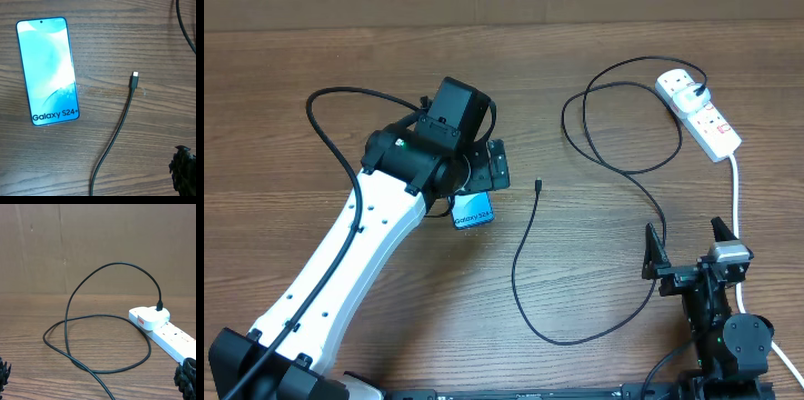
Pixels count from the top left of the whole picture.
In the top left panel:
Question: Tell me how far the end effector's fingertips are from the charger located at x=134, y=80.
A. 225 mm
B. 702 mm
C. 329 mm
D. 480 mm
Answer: A

